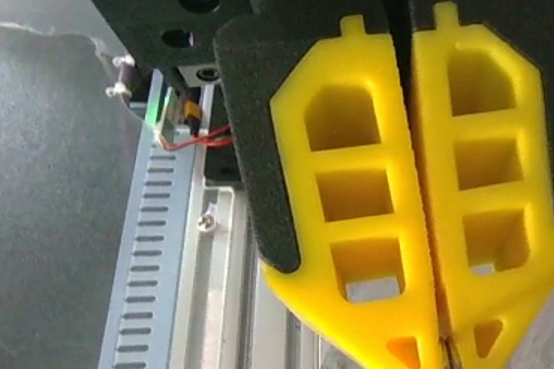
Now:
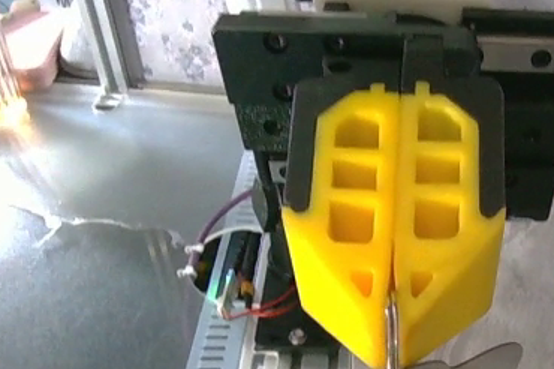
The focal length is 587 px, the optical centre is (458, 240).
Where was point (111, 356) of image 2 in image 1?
[37, 194]
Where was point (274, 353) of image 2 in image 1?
[228, 188]
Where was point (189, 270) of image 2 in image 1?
[120, 88]
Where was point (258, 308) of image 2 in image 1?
[206, 135]
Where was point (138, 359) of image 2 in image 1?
[69, 197]
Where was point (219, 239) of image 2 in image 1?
hidden
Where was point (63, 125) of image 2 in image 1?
out of view
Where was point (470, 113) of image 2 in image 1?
moved
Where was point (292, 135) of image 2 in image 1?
moved
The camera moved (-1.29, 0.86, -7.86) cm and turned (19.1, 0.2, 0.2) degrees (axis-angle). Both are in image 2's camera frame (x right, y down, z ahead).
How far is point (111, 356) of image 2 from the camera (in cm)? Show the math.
Match in image 1: (37, 194)
Lens distortion: too large to triangulate
Depth ~ 45.9 cm
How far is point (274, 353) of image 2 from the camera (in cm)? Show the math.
Match in image 1: (228, 188)
Lens distortion: small
Corrected for the turn = (228, 188) rotated by (-19.1, -0.2, -0.2) degrees = (220, 388)
Disparity in x = 220 - 274 = -54 px
Pixels from centre = 220 - 458 = -238 px
Depth = (focal length * move right - pixels from centre * move ahead) / disparity = (587 * (-1.29) - (-238) * (-7.86)) / (-54) = (-757.23 - 1870.68) / (-54) = -2627.91 / (-54) = 48.7 cm
